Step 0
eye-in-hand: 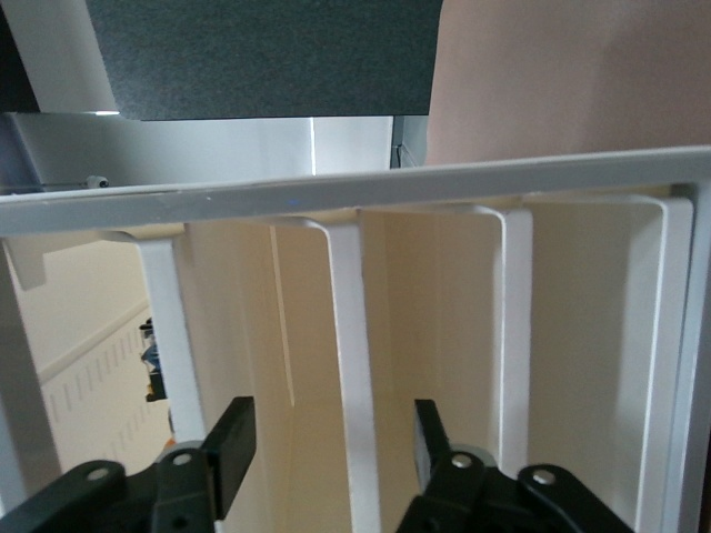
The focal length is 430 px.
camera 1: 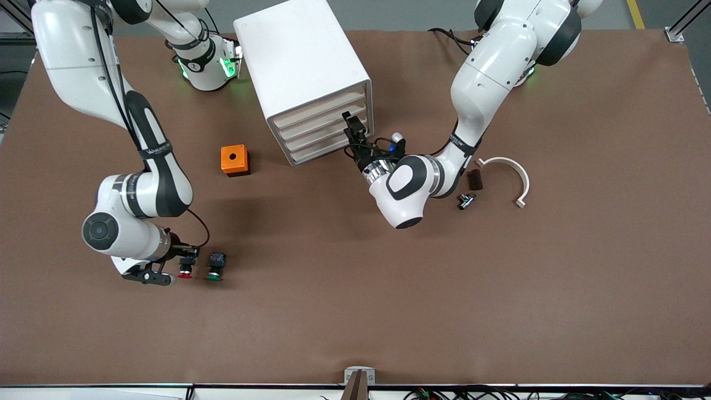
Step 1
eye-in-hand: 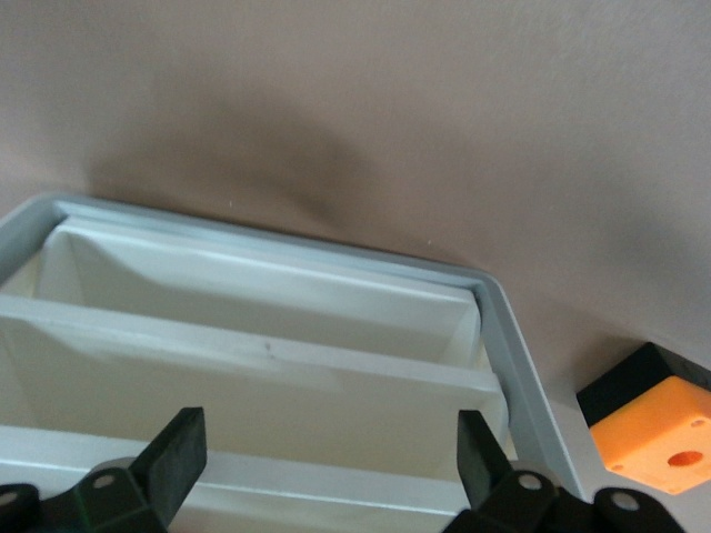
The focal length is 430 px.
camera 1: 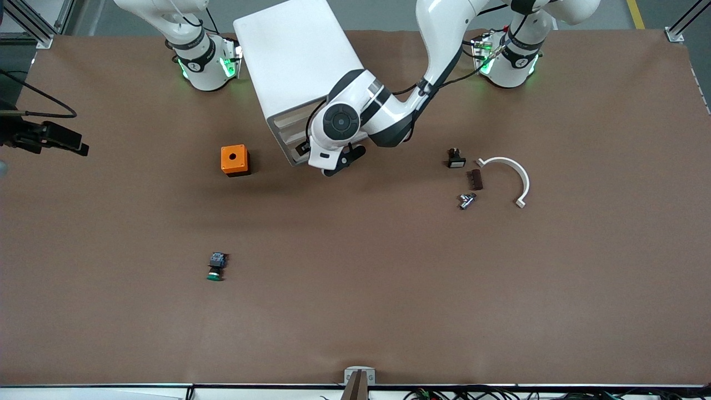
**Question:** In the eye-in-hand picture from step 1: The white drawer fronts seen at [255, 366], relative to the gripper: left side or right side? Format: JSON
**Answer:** {"answer": "left"}

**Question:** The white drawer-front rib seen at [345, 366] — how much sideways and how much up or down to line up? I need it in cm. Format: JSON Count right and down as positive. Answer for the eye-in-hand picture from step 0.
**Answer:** {"right_cm": 0.5, "down_cm": -2.4}

